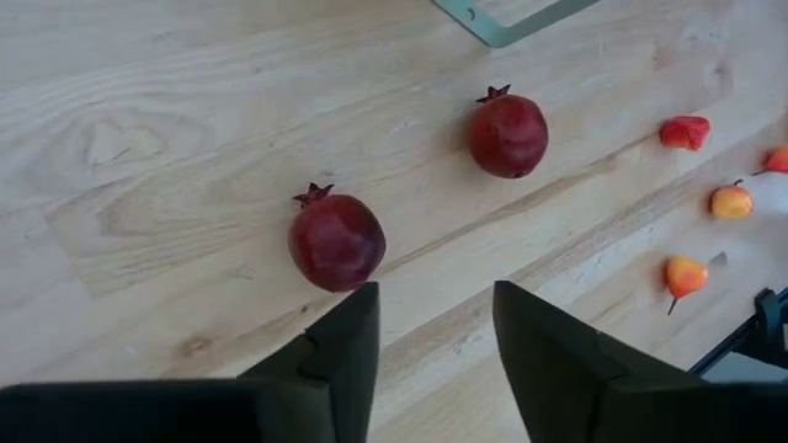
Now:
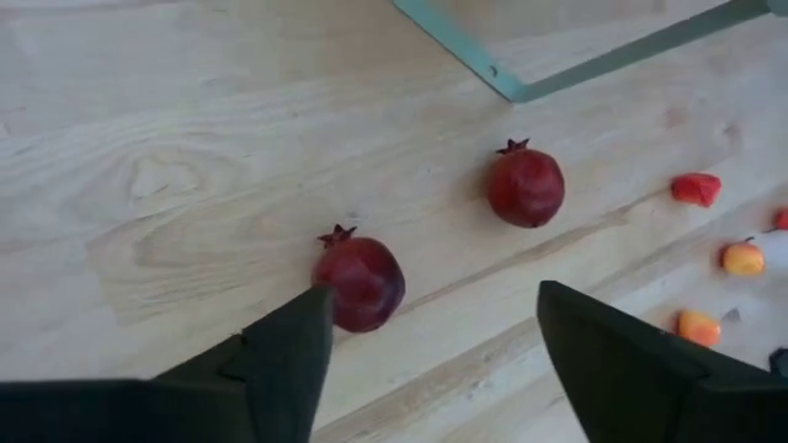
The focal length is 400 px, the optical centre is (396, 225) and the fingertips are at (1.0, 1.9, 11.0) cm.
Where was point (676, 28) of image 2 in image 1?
out of view
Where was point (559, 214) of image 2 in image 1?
[543, 163]
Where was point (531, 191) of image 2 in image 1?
[512, 139]
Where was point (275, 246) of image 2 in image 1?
[249, 209]
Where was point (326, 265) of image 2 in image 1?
[302, 225]
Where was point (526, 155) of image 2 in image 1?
[506, 102]
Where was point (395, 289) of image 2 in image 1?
[376, 247]
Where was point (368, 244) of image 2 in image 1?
[345, 201]
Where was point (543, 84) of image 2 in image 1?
[522, 25]
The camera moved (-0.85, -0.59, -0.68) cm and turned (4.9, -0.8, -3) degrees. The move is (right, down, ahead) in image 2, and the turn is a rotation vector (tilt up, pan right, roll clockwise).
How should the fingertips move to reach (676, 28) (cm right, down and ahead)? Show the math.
In image 1: out of view, so can't triangulate
Estimated depth ≈ 17.9 cm
Right of the camera ≈ 12.7 cm
Down from the camera ≈ -8.9 cm
From the fingertips = (right, down, depth) - fingertips = (12.7, -8.9, 17.9) - (1.0, 1.9, 11.0) = (11.7, -10.8, 6.9) cm
Would closing now pinch that exact spot? no
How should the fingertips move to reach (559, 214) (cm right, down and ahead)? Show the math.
In image 1: (543, 163)
Lens distortion: small
Without the rotation = (543, 163) rotated by (-4.9, 0.8, 3) degrees = (550, 205)
Disparity in x = 550 - 559 = -9 px, too small to triangulate
Estimated depth ≈ 29.5 cm
Right of the camera = (x - centre x) * depth / focal length = (559 - 396) * 29.5 / 400 = 12.0 cm
Down from the camera = (y - centre y) * depth / focal length = (214 - 225) * 29.5 / 400 = -0.8 cm
From the fingertips = (right, down, depth) - fingertips = (12.0, -0.8, 29.5) - (1.0, 1.9, 11.0) = (11.0, -2.7, 18.5) cm
Would closing now pinch that exact spot? no
